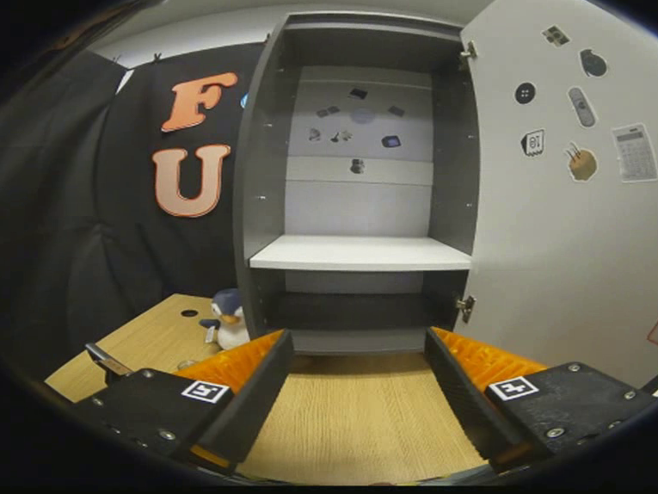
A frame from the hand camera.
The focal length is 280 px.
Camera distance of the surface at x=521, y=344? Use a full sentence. In this image, the depth of the surface at x=521, y=344 is roughly 28.1 cm.
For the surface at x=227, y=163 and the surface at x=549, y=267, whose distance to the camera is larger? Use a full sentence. Of the surface at x=227, y=163 and the surface at x=549, y=267, the one with the larger depth is the surface at x=227, y=163.
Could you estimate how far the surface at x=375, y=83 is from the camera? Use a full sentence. The z-distance from the camera to the surface at x=375, y=83 is 68.8 cm.
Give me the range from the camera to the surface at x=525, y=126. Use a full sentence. From the lens, the surface at x=525, y=126 is about 25.8 cm away.
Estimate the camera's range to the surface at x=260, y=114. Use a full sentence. The distance from the camera to the surface at x=260, y=114 comes out to 42.4 cm.
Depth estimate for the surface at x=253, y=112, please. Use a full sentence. From the lens, the surface at x=253, y=112 is about 38.8 cm away.
